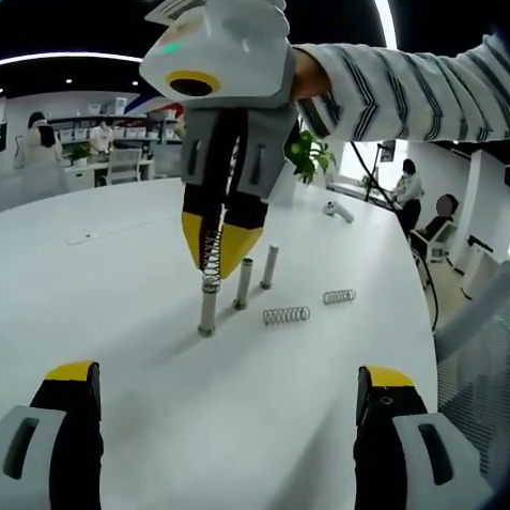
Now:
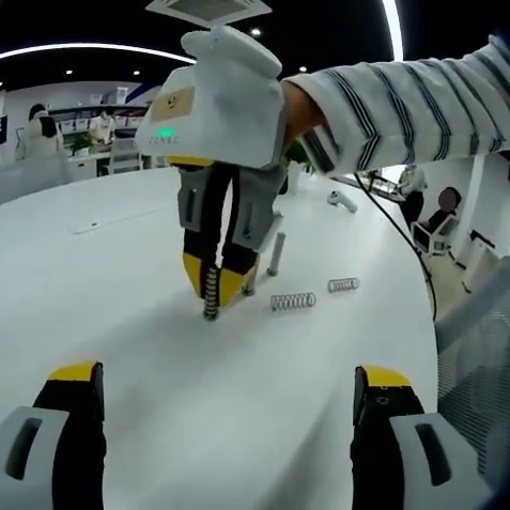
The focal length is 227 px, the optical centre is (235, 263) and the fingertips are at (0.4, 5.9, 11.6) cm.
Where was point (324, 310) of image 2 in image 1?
[319, 322]
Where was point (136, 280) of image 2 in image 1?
[132, 292]
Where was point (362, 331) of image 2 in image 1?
[359, 343]
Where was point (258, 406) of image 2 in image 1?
[253, 419]
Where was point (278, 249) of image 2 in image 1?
[271, 262]
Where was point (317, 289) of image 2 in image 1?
[311, 302]
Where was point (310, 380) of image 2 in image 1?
[306, 393]
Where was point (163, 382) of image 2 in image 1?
[162, 393]
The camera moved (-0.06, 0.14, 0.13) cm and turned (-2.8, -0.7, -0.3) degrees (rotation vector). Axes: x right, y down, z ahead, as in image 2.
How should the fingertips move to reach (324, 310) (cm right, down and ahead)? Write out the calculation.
In image 1: (319, 322)
Lens distortion: small
Without the rotation = (319, 322) rotated by (2.8, 0.7, 0.3) degrees = (321, 311)
Parallax in x = 321 - 324 = -3 px, too small to triangulate
Depth by eye: about 24.9 cm
Right of the camera: about 10.6 cm
Down from the camera: about 5.5 cm
Offset = (right, down, depth) - fingertips = (10.6, 5.5, 24.9) - (0.4, 5.9, 11.6) = (10.2, -0.4, 13.3) cm
Between the fingers? no
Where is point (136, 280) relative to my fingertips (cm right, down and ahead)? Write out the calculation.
In image 1: (132, 292)
Lens distortion: small
Without the rotation = (132, 292) rotated by (2.8, 0.7, 0.3) degrees = (136, 280)
Parallax in x = 136 - 136 = 0 px, too small to triangulate
Depth by eye: about 25.5 cm
Right of the camera: about -12.0 cm
Down from the camera: about 2.0 cm
Offset = (right, down, depth) - fingertips = (-12.0, 2.0, 25.5) - (0.4, 5.9, 11.6) = (-12.4, -3.9, 13.9) cm
Between the fingers? no
